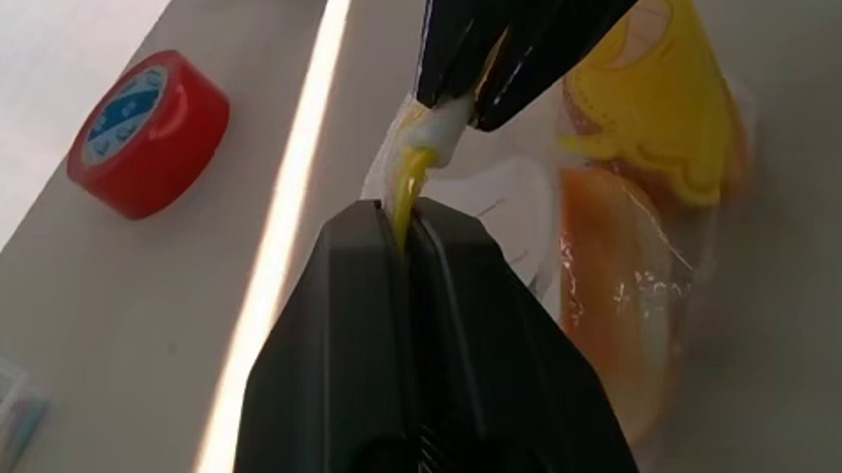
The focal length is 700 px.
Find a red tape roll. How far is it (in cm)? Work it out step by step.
Pixel: (153, 134)
Edges: (99, 198), (202, 76)
Size in pixels = sqrt((202 - 99)^2 + (198 - 76)^2) = 160 px
Physical size: about 10.4 cm
Distance from the camera = focal length * physical size / size in pixels = 700 * 10.4 / 160 = 45.5 cm
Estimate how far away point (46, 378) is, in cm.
41.9
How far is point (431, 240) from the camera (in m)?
0.08
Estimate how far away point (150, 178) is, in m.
0.44
